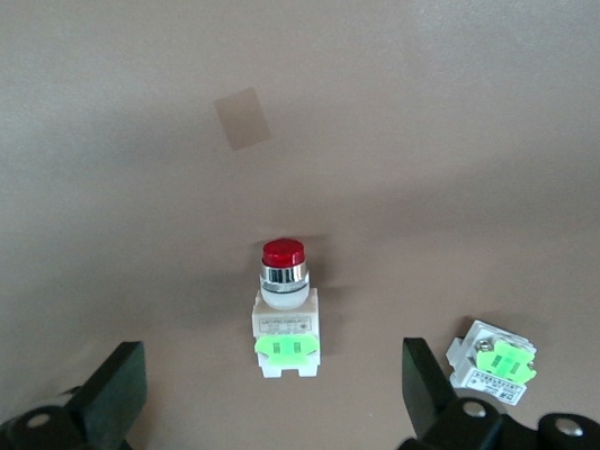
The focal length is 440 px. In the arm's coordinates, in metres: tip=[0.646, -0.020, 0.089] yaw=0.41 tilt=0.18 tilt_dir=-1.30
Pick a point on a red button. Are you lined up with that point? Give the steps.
Red button: at (284, 309)
Spot straight below the gripper: (287, 265)
Offset right in the picture ≈ -0.003 m
Offset up in the picture ≈ -0.028 m
Picture right, in the arm's axes = (cos(yaw), sin(yaw)) = (cos(0.41), sin(0.41)) = (0.917, 0.399)
Picture up, in the arm's axes = (-sin(yaw), cos(yaw)) = (-0.399, 0.917)
Move = offset right × picture right + offset up × picture up = -0.003 × (0.917, 0.399) + (-0.028) × (-0.399, 0.917) = (0.008, -0.027) m
New position = tip + move = (0.646, -0.020) + (0.008, -0.027) = (0.654, -0.047) m
Distance to move = √(0.008² + (-0.027)²) = 0.028 m
Lined up (within 0.02 m)? 0.028 ≥ 0.02, so no
